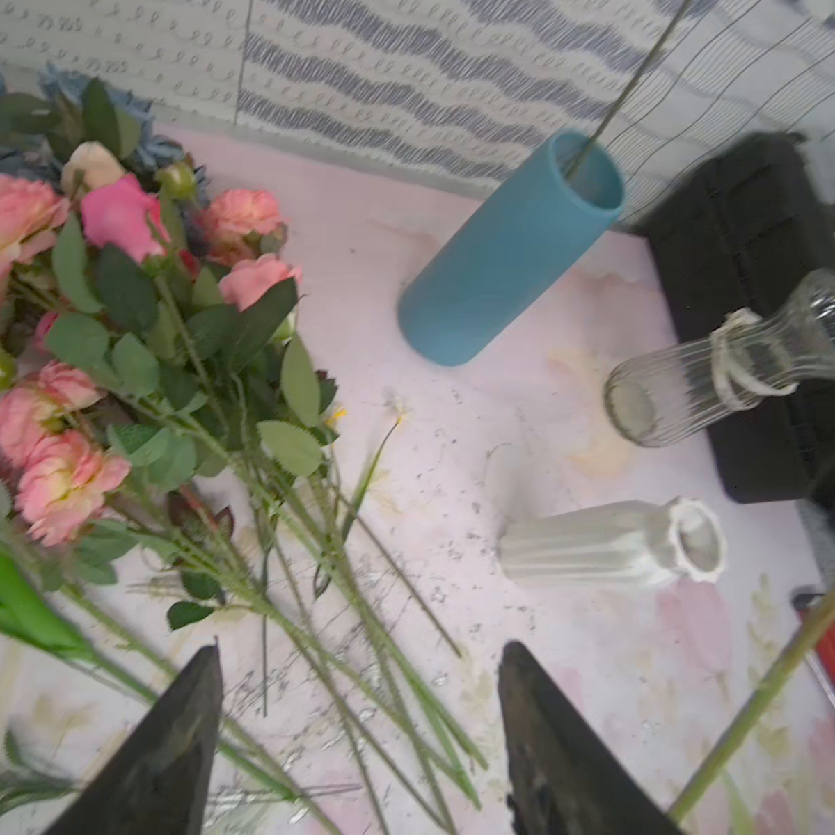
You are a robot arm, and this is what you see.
### What length does the white ribbed vase at 614,541 have? Round it.
around 18cm

### How far is the blue cylinder vase at 511,246 from me, looking through this camera? Round it.
around 35cm

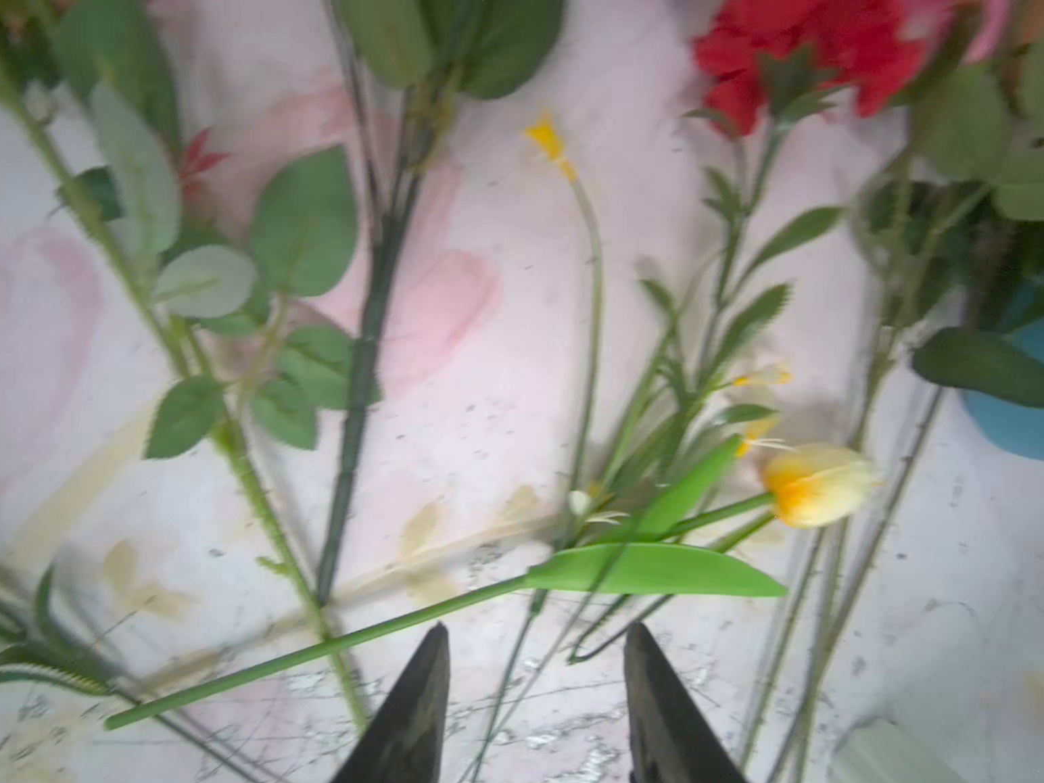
### How far is the yellow tulip at 817,485 from me, looking through this camera? Round it.
around 20cm

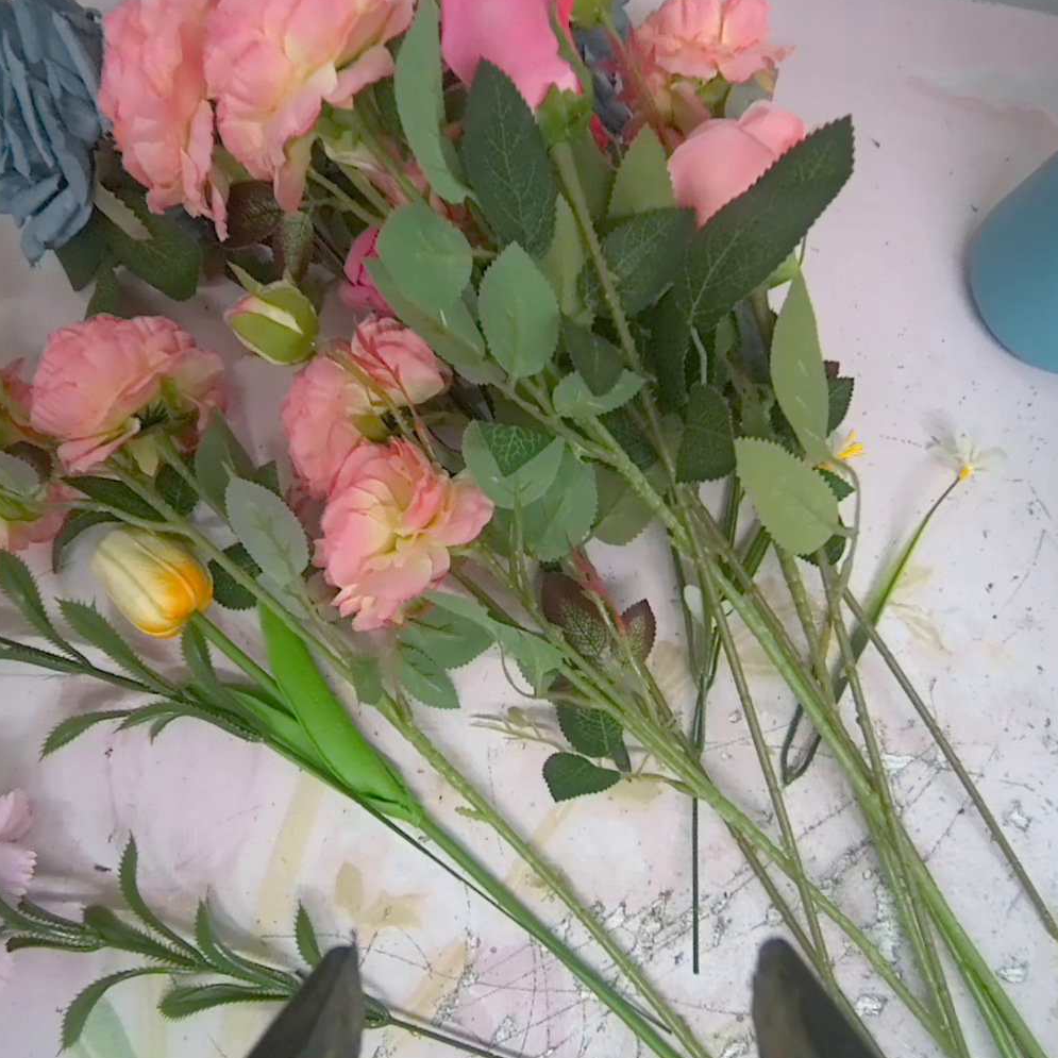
### How far is the yellow bud at 150,578 from me, looking through this camera? Round it.
around 27cm

